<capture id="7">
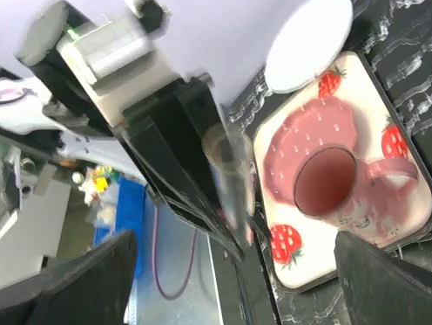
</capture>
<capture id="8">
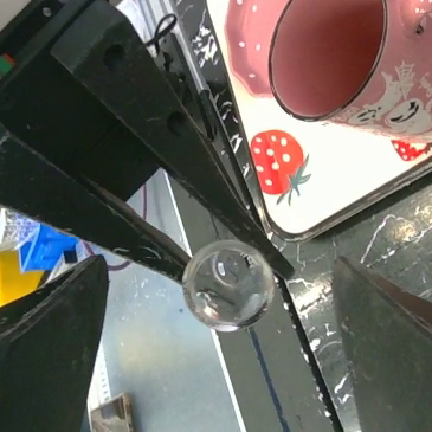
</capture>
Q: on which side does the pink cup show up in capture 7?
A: right
